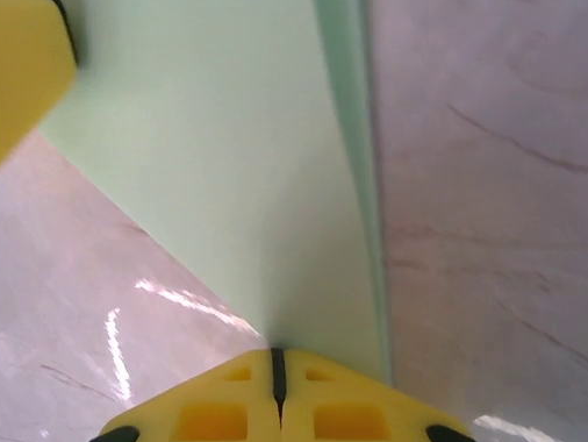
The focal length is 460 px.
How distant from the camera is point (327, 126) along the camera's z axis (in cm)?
6.8

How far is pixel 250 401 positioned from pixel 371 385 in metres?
0.020

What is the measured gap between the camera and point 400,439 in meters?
0.062

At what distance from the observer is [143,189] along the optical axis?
0.292ft

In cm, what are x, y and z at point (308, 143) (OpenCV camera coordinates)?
(0.2, -1.2, 7.0)

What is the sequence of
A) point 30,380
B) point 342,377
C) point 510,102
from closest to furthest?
point 510,102
point 342,377
point 30,380

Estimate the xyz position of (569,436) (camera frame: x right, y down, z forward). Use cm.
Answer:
(4.3, 3.4, 7.4)

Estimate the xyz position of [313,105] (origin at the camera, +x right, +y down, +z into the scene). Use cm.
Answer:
(0.3, -1.7, 6.7)

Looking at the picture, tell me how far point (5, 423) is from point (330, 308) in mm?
166

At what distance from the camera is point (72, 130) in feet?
0.296

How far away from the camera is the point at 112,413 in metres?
0.135

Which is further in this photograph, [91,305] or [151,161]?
[91,305]

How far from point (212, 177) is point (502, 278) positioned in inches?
1.94

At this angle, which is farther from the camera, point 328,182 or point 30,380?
point 30,380

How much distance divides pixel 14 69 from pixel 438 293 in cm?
7.4

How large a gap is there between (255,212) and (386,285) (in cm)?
2.5

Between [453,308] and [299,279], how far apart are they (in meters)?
0.026

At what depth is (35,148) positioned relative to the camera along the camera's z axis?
9.8 centimetres

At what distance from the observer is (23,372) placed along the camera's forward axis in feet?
0.491

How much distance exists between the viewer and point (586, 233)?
60 millimetres

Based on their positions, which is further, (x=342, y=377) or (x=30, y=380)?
(x=30, y=380)

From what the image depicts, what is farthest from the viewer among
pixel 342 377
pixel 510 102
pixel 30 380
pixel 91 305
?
pixel 30 380

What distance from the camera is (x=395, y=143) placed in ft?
0.212
